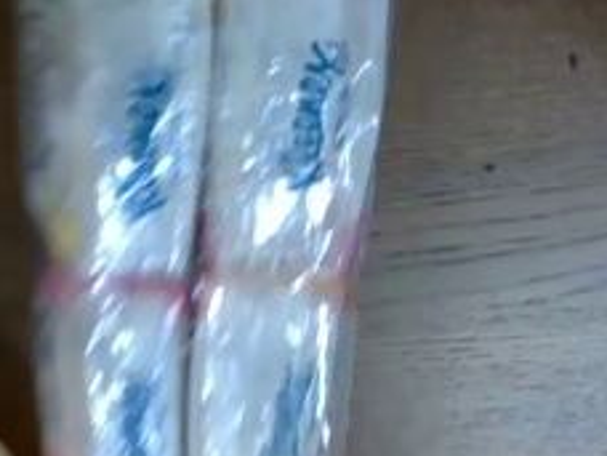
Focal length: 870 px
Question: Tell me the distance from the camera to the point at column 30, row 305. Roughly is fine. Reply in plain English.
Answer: The point at column 30, row 305 sits 214 mm from the camera.

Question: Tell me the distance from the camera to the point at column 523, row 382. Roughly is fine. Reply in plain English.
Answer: The point at column 523, row 382 sits 270 mm from the camera.

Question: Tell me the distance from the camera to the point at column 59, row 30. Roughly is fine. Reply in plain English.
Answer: The point at column 59, row 30 sits 127 mm from the camera.

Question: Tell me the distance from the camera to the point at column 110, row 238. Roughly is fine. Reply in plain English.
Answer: The point at column 110, row 238 sits 142 mm from the camera.

